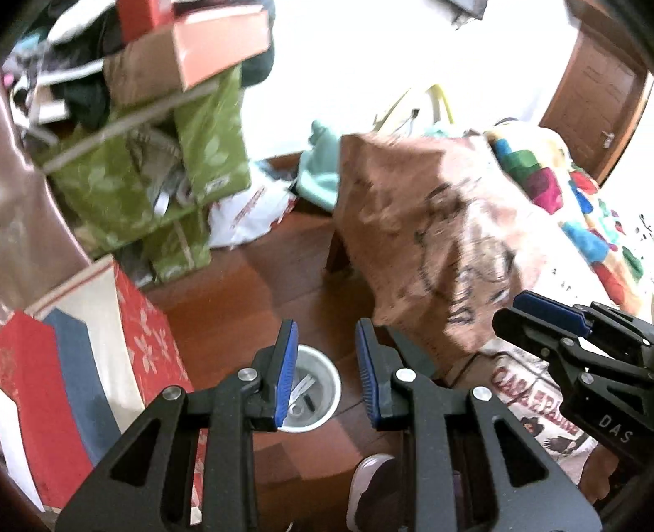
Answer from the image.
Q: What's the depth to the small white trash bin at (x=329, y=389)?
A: 520 millimetres.
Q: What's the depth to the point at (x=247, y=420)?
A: 63 millimetres.
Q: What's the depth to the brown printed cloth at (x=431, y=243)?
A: 365 millimetres.
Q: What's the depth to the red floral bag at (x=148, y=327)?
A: 451 millimetres.
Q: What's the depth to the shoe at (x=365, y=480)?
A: 461 millimetres.
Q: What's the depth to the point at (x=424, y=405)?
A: 63 millimetres.
